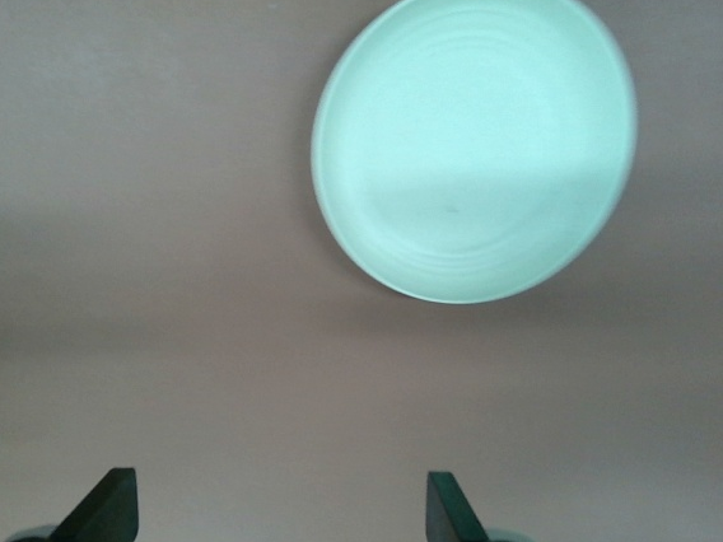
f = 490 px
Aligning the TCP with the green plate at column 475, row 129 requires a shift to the right.
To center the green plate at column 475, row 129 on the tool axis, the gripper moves 0.130 m right and 0.165 m up.
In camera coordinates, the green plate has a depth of 0.366 m.
